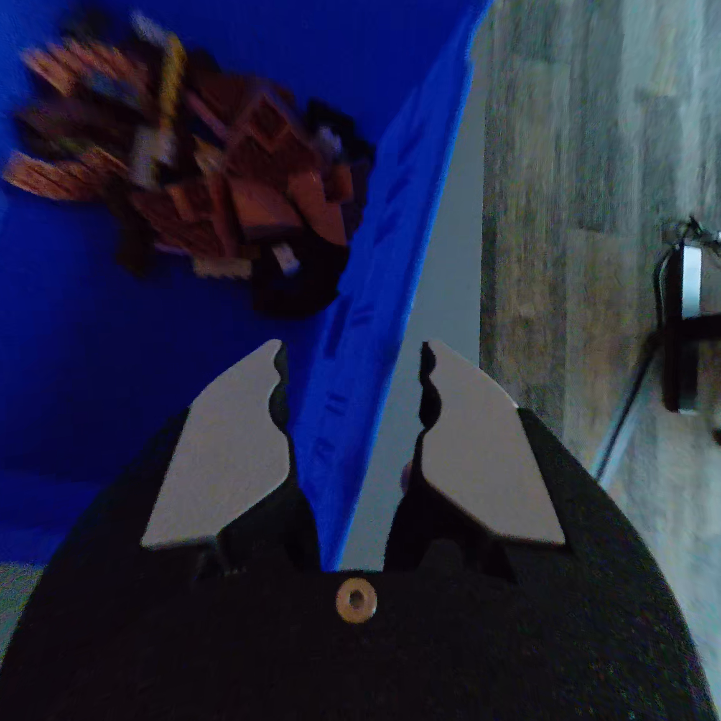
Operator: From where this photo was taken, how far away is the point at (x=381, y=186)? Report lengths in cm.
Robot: ~20.5 centimetres
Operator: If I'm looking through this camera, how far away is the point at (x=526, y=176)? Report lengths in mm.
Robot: ~1069 millimetres
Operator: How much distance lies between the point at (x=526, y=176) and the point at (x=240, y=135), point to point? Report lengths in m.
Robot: ~1.150 metres
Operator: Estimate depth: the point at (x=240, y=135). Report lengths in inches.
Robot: ~7.3 inches
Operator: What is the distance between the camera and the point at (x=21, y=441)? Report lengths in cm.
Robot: ~18.4 centimetres
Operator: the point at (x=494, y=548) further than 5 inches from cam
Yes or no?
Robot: no
